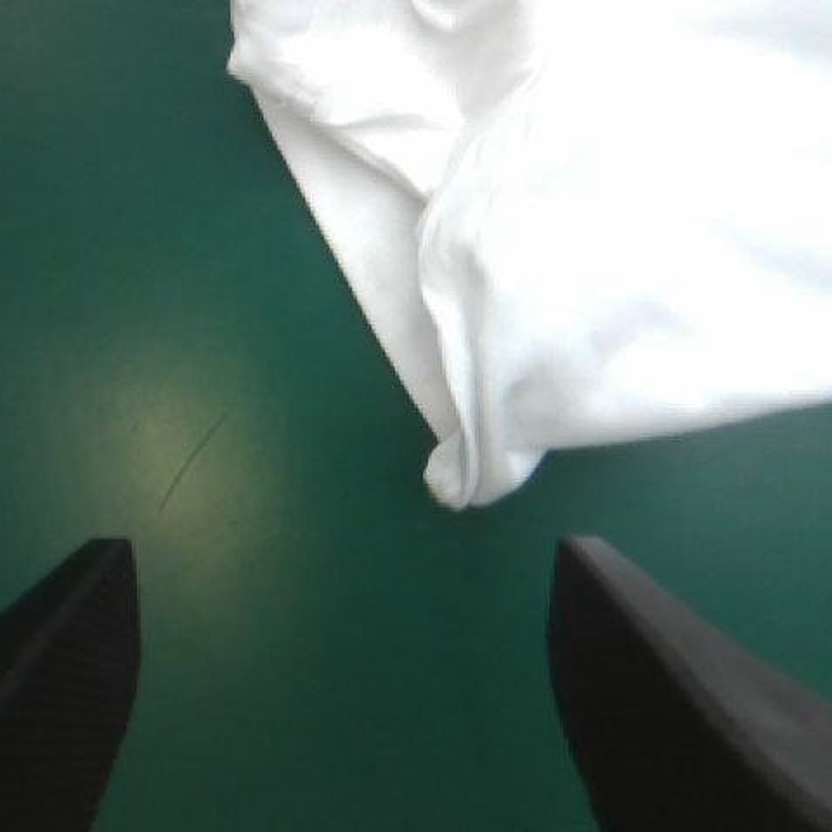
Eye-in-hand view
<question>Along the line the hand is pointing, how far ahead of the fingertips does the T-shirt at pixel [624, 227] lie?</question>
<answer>3 inches.</answer>
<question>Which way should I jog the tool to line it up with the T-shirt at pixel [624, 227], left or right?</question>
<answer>Right.</answer>
